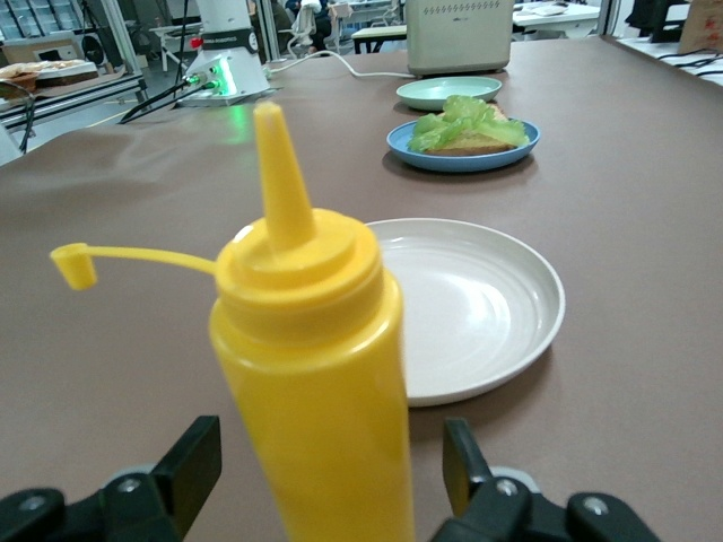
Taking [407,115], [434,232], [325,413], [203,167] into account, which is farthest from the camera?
[407,115]

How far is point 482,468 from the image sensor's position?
118 millimetres

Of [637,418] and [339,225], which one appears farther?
[637,418]

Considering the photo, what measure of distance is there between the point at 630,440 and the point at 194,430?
204 millimetres

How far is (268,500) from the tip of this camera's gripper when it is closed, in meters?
0.074

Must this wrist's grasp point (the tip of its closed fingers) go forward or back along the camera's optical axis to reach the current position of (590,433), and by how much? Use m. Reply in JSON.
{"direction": "forward", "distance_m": 0.056}

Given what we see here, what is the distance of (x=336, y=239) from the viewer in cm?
9.4

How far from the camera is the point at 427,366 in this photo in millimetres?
264

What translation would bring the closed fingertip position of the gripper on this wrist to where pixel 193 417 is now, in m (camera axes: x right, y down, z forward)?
(-0.089, 0.025, 0.090)

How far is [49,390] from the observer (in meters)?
0.283

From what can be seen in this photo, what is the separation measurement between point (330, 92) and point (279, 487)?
1.032 m

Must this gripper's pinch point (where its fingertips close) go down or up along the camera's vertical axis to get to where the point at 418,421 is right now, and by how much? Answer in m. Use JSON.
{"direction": "down", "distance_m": 0.021}

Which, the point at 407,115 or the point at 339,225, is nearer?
the point at 339,225

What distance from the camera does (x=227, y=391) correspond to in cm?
26.8

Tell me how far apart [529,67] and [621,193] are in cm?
76.8

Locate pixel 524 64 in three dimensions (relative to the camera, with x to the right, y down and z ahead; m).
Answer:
(0.401, -0.520, 1.085)

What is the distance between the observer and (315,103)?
36.84 inches

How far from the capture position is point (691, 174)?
0.464 meters

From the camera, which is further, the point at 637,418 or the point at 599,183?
the point at 599,183

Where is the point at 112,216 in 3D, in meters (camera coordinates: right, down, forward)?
(-0.301, -0.068, 0.518)

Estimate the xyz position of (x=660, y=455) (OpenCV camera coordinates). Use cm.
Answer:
(14.1, 8.7, 20.7)

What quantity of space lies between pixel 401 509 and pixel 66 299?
362 mm

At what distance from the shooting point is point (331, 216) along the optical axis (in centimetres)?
10.3

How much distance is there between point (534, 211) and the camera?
0.427m

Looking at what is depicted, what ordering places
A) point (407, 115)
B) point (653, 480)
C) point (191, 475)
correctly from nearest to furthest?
point (191, 475), point (653, 480), point (407, 115)

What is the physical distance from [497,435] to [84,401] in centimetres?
24.9

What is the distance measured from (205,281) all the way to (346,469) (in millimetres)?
302
